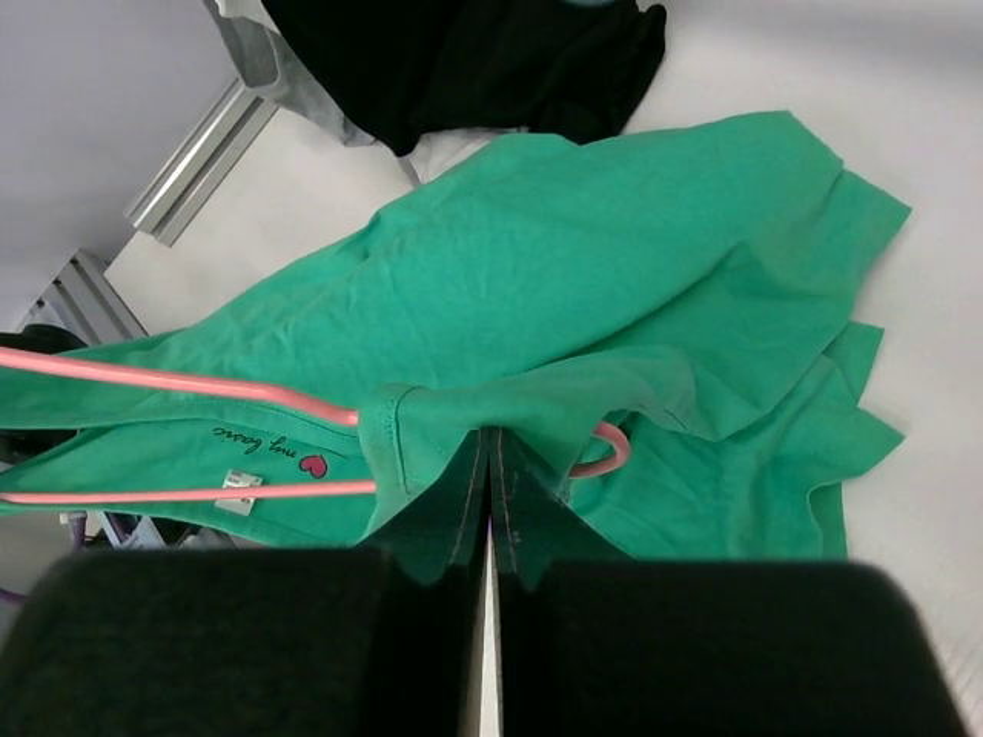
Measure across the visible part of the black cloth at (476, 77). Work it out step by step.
Real span ≈ 22.2 cm
Edge pixels: (315, 77), (652, 77)
Span in the image = 652 − 315 = 337 px
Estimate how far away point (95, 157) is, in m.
0.621
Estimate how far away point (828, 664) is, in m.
0.030
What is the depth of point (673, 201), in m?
0.282
